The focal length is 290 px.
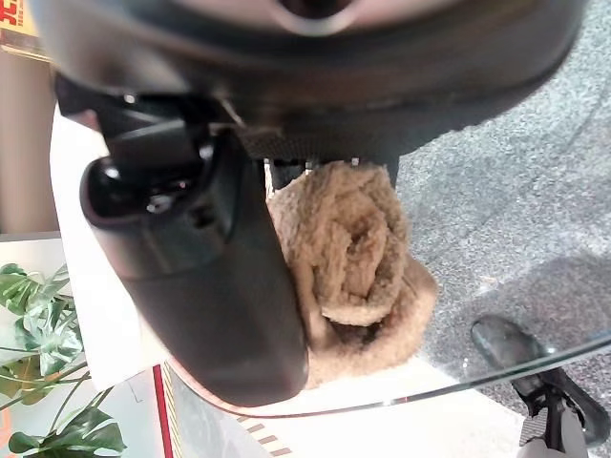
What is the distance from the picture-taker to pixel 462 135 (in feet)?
1.541

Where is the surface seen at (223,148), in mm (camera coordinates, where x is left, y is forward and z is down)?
(16, 57, -18)

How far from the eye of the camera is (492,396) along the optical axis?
0.479 metres

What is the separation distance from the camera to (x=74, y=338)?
3.083ft

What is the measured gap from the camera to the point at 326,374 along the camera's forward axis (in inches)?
3.31

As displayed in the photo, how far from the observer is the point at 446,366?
0.523 m

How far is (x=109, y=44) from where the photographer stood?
44 mm

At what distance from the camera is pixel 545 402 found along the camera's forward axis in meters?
0.369

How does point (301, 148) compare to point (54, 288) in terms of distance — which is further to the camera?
point (54, 288)

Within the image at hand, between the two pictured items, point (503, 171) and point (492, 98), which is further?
point (503, 171)

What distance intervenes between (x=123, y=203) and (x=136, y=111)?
1.8cm

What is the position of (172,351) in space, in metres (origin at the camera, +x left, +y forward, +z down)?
(0.032, 0.070, 0.028)

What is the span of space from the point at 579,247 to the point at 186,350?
20.40 inches

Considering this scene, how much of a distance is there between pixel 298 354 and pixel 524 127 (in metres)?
0.504

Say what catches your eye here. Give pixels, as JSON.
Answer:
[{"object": "green plant", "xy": [48, 381]}, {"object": "cloth", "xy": [364, 259]}]

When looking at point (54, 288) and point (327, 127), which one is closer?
point (327, 127)

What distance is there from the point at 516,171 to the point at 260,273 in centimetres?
49.8

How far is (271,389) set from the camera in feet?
0.267
